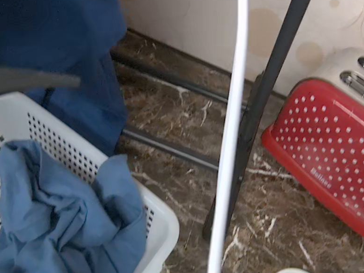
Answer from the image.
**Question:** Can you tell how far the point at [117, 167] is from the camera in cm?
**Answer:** The camera is separated from the point at [117, 167] by 43.0 cm.

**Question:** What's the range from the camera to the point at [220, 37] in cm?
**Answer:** The point at [220, 37] sits 73.9 cm from the camera.

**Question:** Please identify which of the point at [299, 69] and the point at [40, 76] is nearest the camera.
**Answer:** Looking at the point at [299, 69] and the point at [40, 76], the camera sits closer to the point at [40, 76].

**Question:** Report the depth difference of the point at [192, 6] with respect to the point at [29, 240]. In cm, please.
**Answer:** Subtracting the depth of the point at [29, 240] from that of the point at [192, 6] gives 32.0 cm.

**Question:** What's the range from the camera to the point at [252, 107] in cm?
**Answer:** The point at [252, 107] sits 52.6 cm from the camera.

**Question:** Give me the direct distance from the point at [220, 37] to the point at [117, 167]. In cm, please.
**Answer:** The direct distance between the point at [220, 37] and the point at [117, 167] works out to 43.5 cm.

